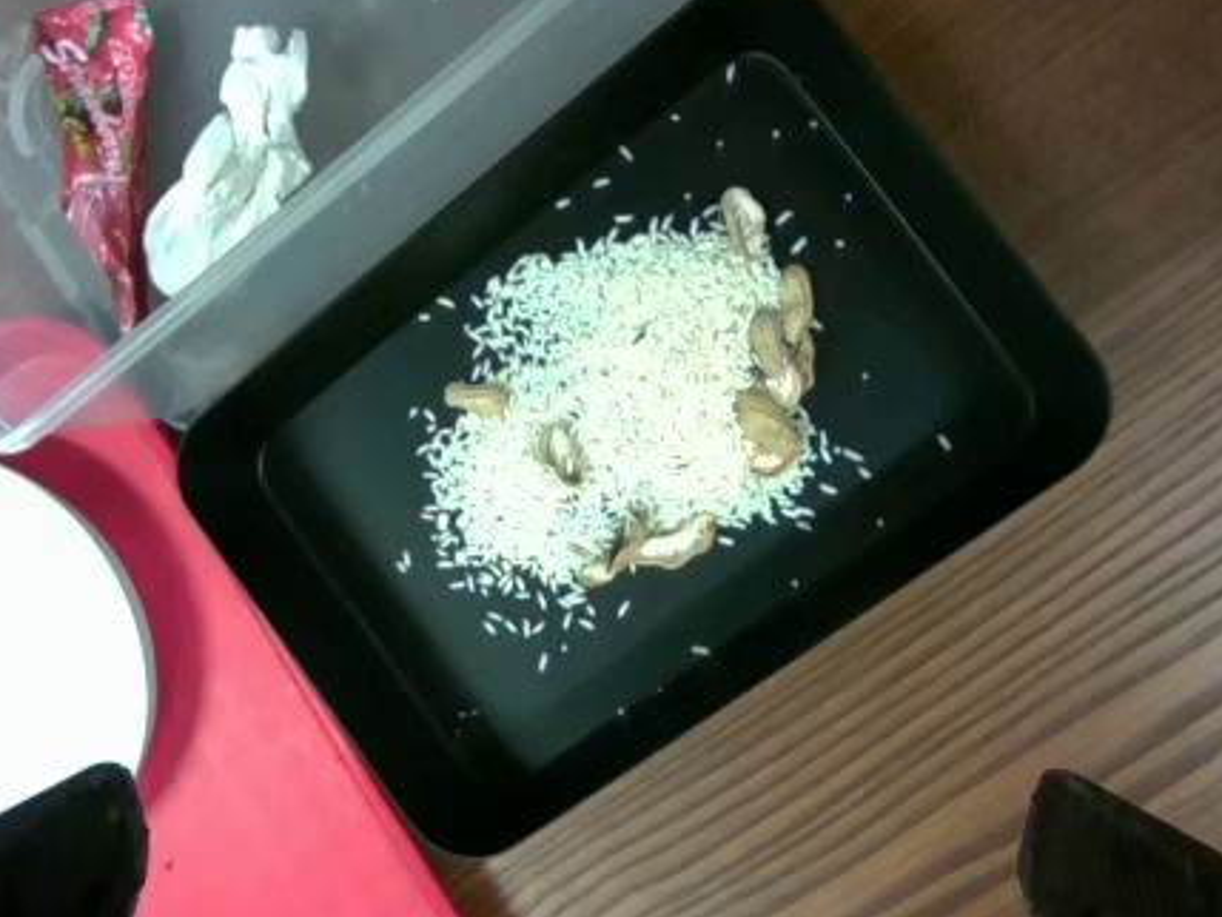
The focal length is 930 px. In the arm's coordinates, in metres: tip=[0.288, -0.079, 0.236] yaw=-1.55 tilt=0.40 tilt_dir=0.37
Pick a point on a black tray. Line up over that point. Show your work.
Black tray: at (491, 741)
Where the gripper would land: (679, 539)
Gap right in the picture ≈ -0.071 m
Gap up in the picture ≈ -0.081 m
Picture right, in the arm's axes = (cos(yaw), sin(yaw)) = (cos(-1.55), sin(-1.55)) = (0.021, -1.000)
Picture up, in the arm's axes = (-sin(yaw), cos(yaw)) = (1.000, 0.021)
Move = gap right × picture right + gap up × picture up = -0.071 × (0.021, -1.000) + (-0.081) × (1.000, 0.021) = (-0.082, 0.069) m
Target = tip + move = (0.288, -0.079) + (-0.082, 0.069) = (0.206, -0.010) m
Length of the move = √((-0.082)² + 0.069²) = 0.107 m
Lined up before the move (within 0.02 m)? 0.107 ≥ 0.02, so no
